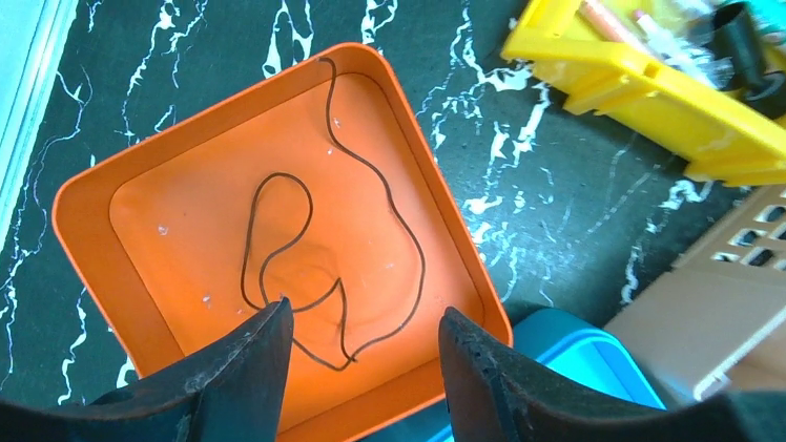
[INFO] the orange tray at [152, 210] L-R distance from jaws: 12.8 cm to the left
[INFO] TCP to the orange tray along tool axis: 11.4 cm
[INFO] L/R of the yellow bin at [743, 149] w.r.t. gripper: Right
